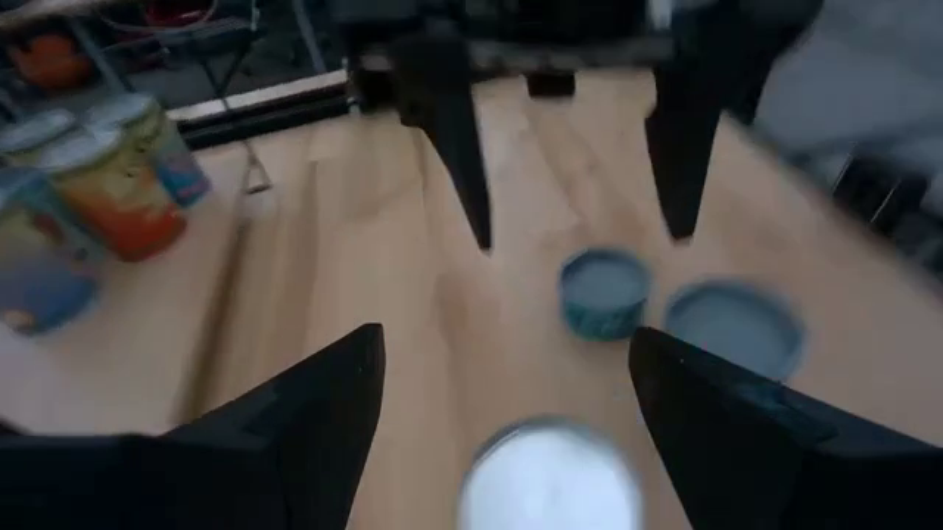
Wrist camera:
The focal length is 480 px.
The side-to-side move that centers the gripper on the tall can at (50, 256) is 340 millimeters to the left.
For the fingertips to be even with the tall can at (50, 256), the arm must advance 250 millimeters.
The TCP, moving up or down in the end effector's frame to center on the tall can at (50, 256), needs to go 60 millimeters down.
